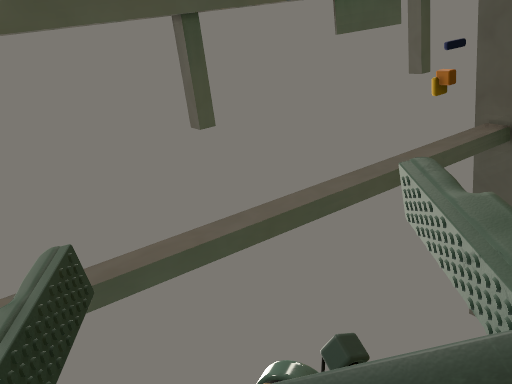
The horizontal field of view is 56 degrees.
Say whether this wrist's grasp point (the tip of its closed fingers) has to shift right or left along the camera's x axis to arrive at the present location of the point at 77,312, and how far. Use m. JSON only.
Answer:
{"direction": "left", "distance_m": 0.048}

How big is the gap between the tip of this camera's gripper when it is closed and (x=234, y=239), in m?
3.212

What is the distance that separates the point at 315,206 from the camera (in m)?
3.696

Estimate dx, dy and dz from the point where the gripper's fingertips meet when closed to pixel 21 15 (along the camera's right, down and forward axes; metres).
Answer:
(-1.140, -0.874, 2.194)

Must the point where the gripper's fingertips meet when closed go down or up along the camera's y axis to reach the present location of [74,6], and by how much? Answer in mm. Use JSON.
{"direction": "up", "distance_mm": 964}

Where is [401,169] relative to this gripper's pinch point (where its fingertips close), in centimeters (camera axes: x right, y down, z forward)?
(4.8, -1.9, -1.0)

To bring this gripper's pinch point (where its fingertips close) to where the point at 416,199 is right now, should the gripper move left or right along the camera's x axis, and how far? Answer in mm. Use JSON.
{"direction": "right", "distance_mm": 50}

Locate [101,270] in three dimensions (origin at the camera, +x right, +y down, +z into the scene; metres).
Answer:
(-0.972, 0.494, 3.023)

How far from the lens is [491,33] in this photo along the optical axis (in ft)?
15.846

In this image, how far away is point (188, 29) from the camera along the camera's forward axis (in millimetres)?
2962

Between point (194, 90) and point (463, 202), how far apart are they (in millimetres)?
3063

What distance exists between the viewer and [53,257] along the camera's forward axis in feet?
0.474

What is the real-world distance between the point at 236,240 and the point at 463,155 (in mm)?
2562

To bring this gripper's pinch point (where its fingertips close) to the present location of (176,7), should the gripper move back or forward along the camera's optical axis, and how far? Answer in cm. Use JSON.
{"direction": "forward", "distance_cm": 260.6}

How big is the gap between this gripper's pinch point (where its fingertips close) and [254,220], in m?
3.319

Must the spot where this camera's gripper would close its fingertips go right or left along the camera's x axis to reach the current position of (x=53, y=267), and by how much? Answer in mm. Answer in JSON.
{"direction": "left", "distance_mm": 53}

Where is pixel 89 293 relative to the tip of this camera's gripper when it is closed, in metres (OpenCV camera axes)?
(-0.048, 0.021, 0.003)

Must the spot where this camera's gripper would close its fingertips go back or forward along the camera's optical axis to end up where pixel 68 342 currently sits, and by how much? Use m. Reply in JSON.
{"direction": "back", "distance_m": 0.019}

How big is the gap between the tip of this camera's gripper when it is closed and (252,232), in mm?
3277

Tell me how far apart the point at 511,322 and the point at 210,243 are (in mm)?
3190
